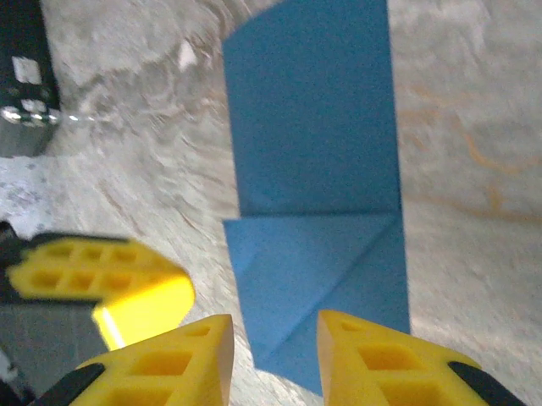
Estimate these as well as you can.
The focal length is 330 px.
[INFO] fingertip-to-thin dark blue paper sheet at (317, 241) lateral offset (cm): 2 to the right
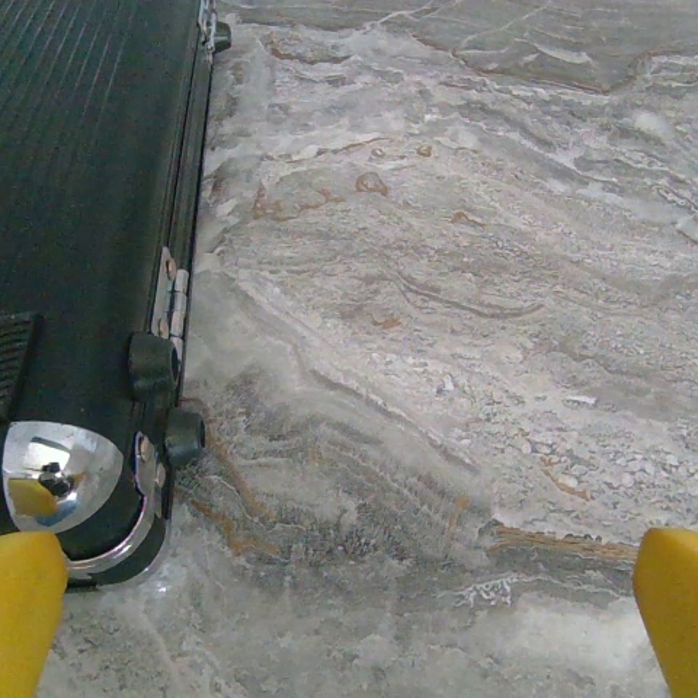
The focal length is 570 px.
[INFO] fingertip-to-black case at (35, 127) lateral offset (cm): 8 to the left
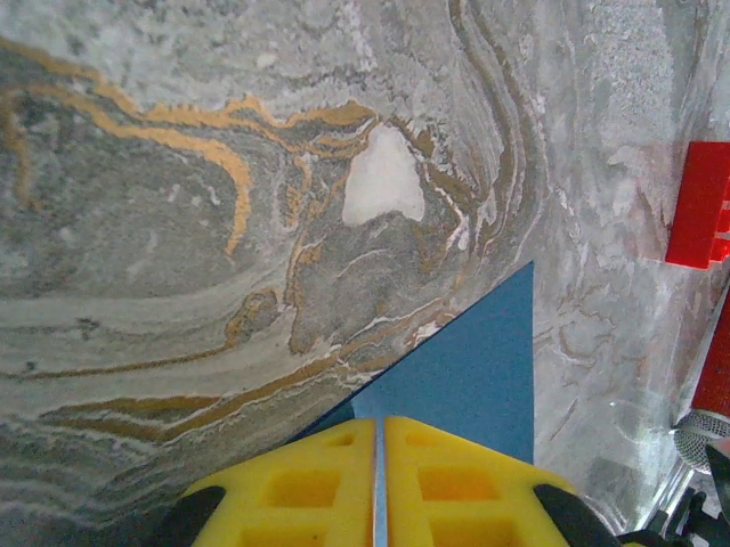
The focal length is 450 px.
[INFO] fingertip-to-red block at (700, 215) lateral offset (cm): 16 to the right
